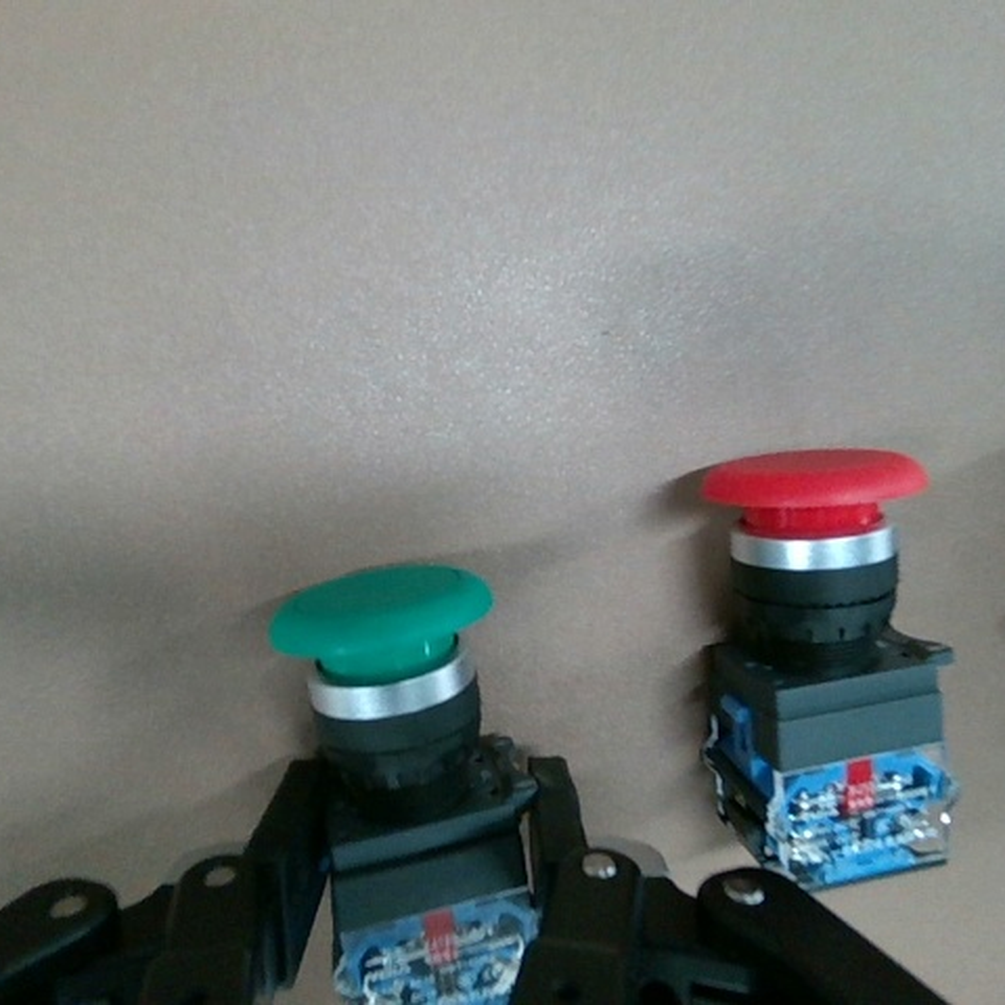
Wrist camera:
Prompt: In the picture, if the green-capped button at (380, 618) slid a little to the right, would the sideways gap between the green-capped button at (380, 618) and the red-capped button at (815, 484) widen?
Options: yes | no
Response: no

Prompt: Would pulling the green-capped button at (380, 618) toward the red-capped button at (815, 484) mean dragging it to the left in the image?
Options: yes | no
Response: no

